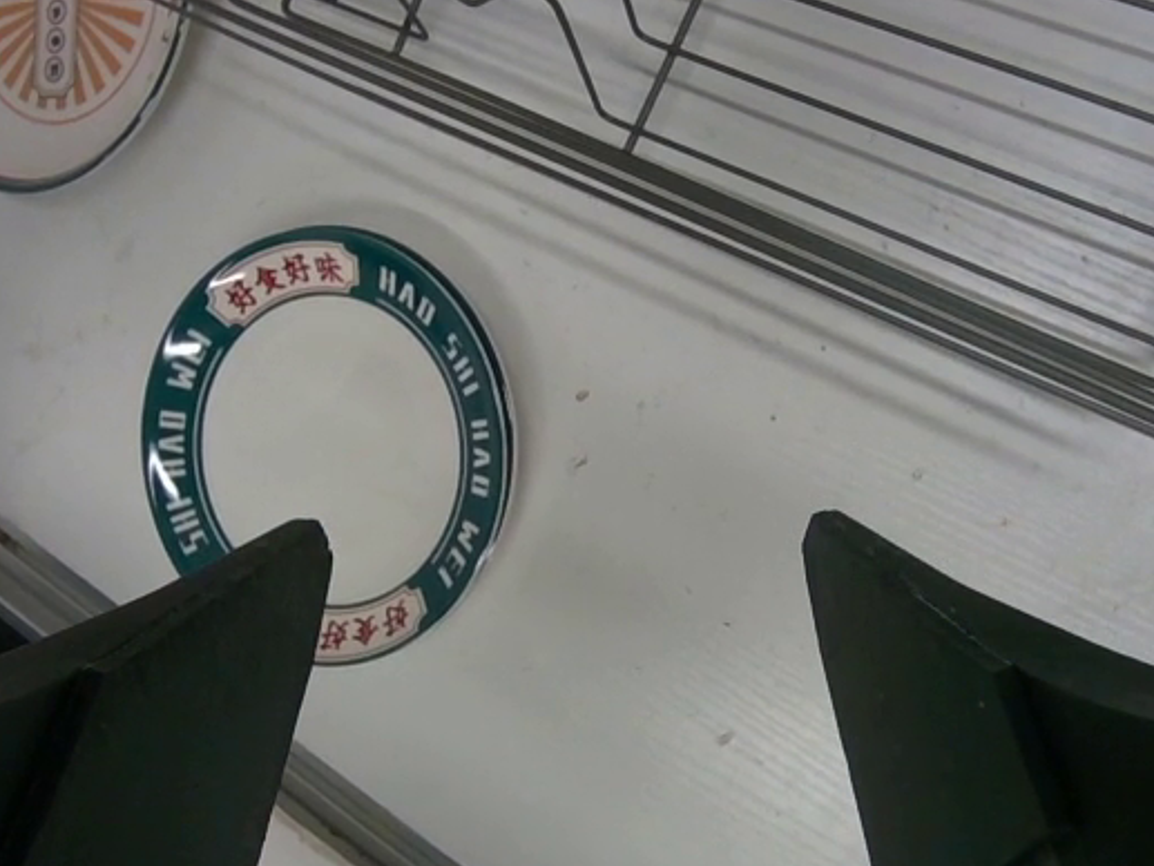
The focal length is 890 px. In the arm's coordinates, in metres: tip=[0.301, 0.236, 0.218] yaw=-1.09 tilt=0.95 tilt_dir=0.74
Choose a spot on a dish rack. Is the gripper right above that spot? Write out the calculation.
Dish rack: at (989, 110)
Going straight down, the gripper lands at: (756, 483)
Gap right in the image ≈ 0.082 m
Gap up in the image ≈ 0.127 m
Image right, in the arm's axes = (cos(yaw), sin(yaw)) = (cos(-1.09), sin(-1.09)) = (0.462, -0.887)
Image up, in the arm's axes = (-sin(yaw), cos(yaw)) = (0.887, 0.462)
Move = gap right × image right + gap up × image up = 0.082 × (0.462, -0.887) + 0.127 × (0.887, 0.462) = (0.151, -0.014) m
New position = tip + move = (0.301, 0.236) + (0.151, -0.014) = (0.452, 0.222) m
Length of the move = √(0.151² + (-0.014)²) = 0.152 m
Lined up (within 0.02 m)? 0.152 ≥ 0.02, so no
